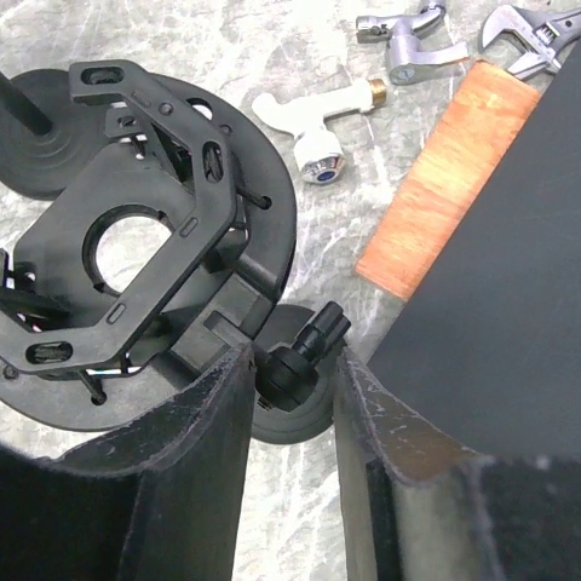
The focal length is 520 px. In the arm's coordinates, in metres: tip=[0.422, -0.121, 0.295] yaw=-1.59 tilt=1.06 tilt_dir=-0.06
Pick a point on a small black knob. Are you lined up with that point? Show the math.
Small black knob: at (297, 360)
Going straight down, the gripper lands at: (293, 355)
Offset right in the image ≈ 0.001 m
Offset up in the image ≈ -0.001 m
Image right, in the arm's axes = (cos(yaw), sin(yaw)) = (cos(-1.59), sin(-1.59)) = (-0.019, -1.000)
Image up, in the arm's axes = (-sin(yaw), cos(yaw)) = (1.000, -0.019)
Move = offset right * image right + offset up * image up = 0.001 * (-0.019, -1.000) + (-0.001) * (1.000, -0.019) = (-0.001, -0.001) m
New position = tip + move = (0.422, -0.121) + (-0.001, -0.001) = (0.421, -0.122) m
Length of the move = sqrt((-0.001)^2 + (-0.001)^2) = 0.001 m
Lined up (within 0.02 m)? 0.001 < 0.02, so yes
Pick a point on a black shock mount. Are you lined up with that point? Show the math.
Black shock mount: at (95, 243)
Going straight down, the gripper lands at: (293, 355)
Offset right in the image ≈ -0.069 m
Offset up in the image ≈ 0.039 m
Image right, in the arm's axes = (cos(yaw), sin(yaw)) = (cos(-1.59), sin(-1.59)) = (-0.019, -1.000)
Image up, in the arm's axes = (-sin(yaw), cos(yaw)) = (1.000, -0.019)
Move = offset right * image right + offset up * image up = -0.069 * (-0.019, -1.000) + 0.039 * (1.000, -0.019) = (0.040, 0.068) m
New position = tip + move = (0.422, -0.121) + (0.040, 0.068) = (0.462, -0.053) m
Length of the move = sqrt(0.040^2 + 0.068^2) = 0.079 m
Lined up (within 0.02 m)? 0.079 >= 0.02, so no
